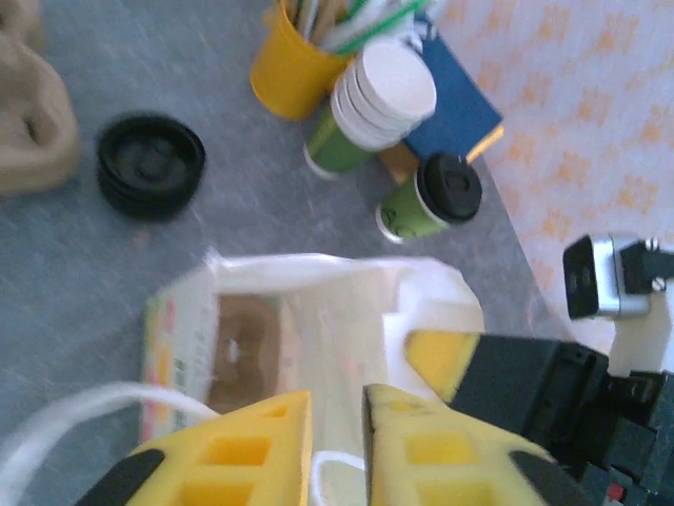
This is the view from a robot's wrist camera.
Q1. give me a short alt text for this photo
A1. Yellow gripper fingers over an open white bag on a gray table with cups and lids nearby.

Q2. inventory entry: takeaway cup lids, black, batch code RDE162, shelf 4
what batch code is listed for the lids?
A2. batch code RDE162

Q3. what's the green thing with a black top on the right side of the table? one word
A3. cup

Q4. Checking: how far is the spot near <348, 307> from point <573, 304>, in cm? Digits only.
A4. 11.9

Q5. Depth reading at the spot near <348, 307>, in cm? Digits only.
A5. 22.4

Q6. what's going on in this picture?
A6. a robot with yellow-tipped grippers is working at a gray table that has an open white bag, green and white cups, black lids and a yellow container of utensils on it.

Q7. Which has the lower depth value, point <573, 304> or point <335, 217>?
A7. point <573, 304>

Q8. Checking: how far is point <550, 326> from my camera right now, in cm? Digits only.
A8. 66.0

